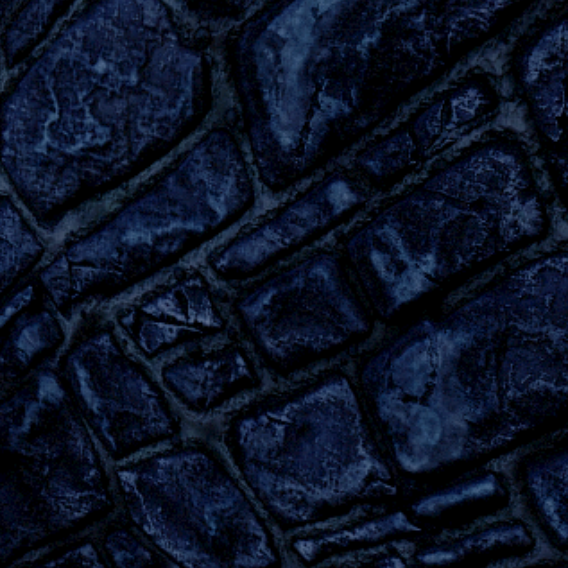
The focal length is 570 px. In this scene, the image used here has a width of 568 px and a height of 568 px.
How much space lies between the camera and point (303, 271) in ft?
7.73

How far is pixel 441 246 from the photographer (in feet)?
6.69

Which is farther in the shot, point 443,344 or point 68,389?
point 68,389

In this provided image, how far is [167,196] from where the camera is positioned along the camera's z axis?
2654mm

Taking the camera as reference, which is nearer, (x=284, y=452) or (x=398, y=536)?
(x=398, y=536)

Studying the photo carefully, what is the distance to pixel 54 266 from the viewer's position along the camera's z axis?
309 centimetres

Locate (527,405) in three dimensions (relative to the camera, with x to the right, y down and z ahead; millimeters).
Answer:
(890, 441, 1937)

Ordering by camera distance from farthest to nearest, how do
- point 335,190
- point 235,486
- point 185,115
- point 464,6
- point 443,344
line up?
1. point 235,486
2. point 185,115
3. point 335,190
4. point 443,344
5. point 464,6

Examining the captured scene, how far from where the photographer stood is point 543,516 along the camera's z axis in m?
1.95

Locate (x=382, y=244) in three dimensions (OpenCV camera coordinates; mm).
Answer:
(378, -139, 2161)

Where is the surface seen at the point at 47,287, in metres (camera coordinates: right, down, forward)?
(-1.13, 0.05, 3.14)

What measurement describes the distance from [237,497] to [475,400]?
132 cm

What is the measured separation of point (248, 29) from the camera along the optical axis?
233cm

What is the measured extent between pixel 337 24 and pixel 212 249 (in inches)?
39.1

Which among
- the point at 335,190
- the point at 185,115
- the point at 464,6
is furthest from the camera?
the point at 185,115

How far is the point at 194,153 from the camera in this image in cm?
255

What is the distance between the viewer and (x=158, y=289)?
2768mm

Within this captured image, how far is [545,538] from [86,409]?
7.74 feet

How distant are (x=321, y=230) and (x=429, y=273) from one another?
18.1 inches

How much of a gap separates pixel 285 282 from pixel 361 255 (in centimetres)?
36

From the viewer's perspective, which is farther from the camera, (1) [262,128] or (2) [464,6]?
(1) [262,128]

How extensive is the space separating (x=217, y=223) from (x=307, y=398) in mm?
819

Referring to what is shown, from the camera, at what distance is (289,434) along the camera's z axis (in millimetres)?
2517
